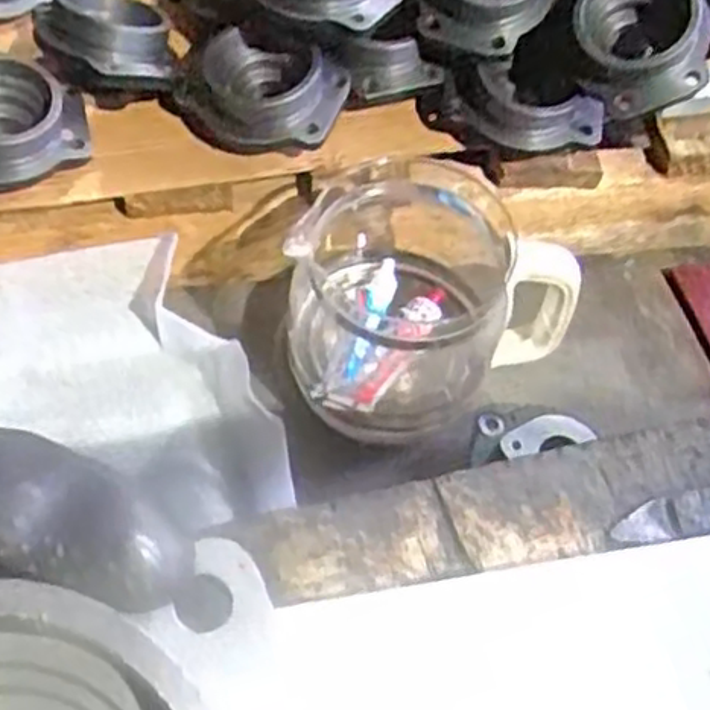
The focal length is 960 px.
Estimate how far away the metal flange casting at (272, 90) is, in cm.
70.3
